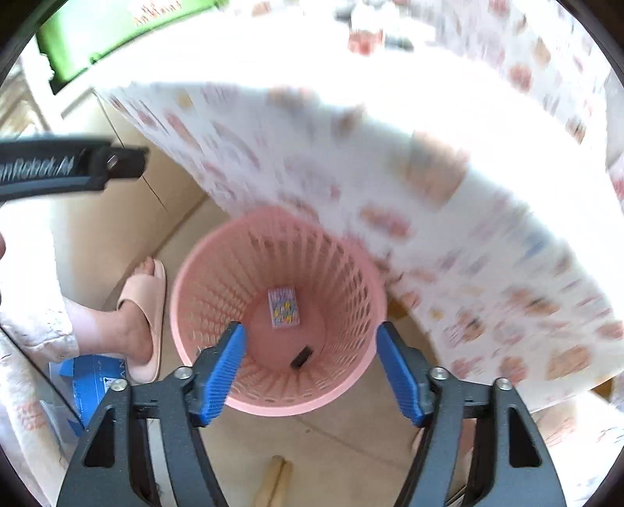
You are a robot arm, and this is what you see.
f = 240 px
Q: Estimate the extra distance from the camera to the pink slipper at (144, 290) compared with the floral cloth at (429, 175).
A: 33.5 cm.
Q: Estimate the extra distance from the camera to the surface at (169, 295) compared with the pink slatted waste basket at (202, 280).
A: 16.4 cm.
Q: Estimate the extra distance from the camera to the small patterned wrapper at (283, 308) compared with the surface at (188, 104).
A: 34.0 cm.
Q: Estimate the extra distance from the camera to the surface at (195, 221) compared with the surface at (341, 265).
A: 21.6 cm.
